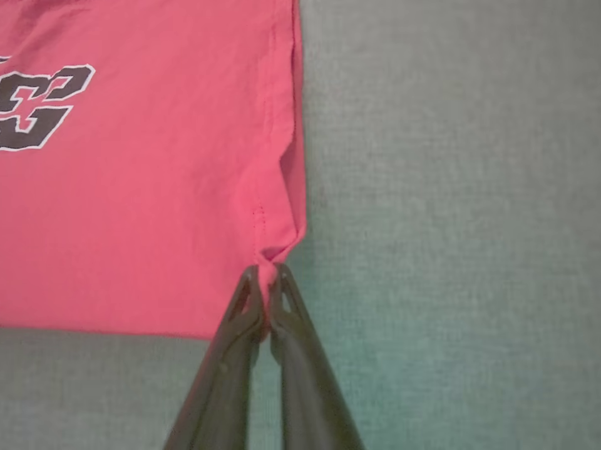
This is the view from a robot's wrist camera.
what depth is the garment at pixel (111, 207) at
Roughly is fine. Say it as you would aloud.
One hundred seventy-five millimetres
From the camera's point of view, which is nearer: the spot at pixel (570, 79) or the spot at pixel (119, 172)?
The spot at pixel (119, 172)
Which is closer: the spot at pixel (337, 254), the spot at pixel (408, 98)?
The spot at pixel (337, 254)
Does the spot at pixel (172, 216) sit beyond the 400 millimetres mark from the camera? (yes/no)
No
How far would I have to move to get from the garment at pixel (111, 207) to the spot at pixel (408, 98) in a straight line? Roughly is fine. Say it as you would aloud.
One hundred ninety-eight millimetres
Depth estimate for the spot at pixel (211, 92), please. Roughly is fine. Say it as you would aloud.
Two hundred one millimetres
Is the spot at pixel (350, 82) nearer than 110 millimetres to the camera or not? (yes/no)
No
